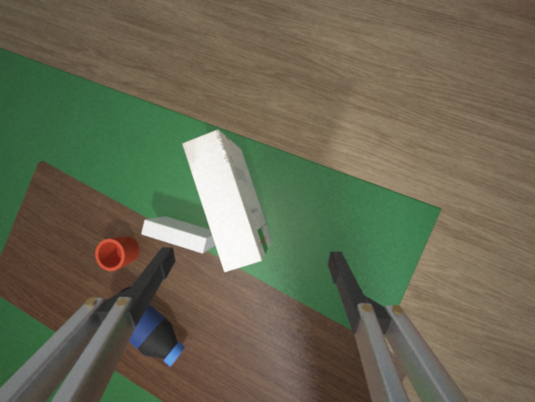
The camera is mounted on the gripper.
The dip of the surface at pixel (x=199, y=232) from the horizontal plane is 89°.
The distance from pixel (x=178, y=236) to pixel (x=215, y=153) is 136mm.
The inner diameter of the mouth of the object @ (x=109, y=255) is 40mm.
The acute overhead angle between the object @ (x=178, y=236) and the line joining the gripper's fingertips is 14°.
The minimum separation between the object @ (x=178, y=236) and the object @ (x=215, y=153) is 32mm.
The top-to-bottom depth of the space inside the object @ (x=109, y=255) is 33mm.
